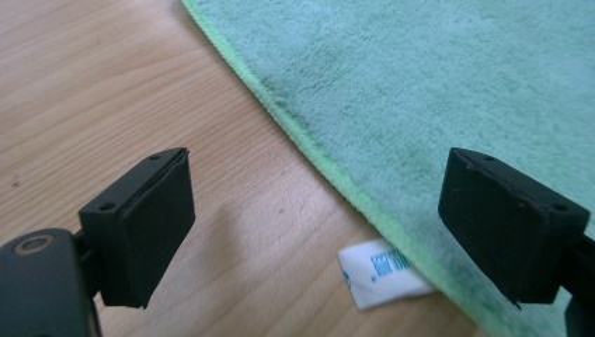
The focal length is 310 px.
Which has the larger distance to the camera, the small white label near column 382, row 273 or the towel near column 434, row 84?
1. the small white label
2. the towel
2
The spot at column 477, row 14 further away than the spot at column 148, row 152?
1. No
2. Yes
2
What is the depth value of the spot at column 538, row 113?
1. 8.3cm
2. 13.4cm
2
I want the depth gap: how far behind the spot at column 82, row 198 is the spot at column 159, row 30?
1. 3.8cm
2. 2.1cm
1
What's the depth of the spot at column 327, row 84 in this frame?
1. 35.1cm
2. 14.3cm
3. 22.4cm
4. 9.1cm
2
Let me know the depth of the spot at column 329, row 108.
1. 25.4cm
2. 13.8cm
2
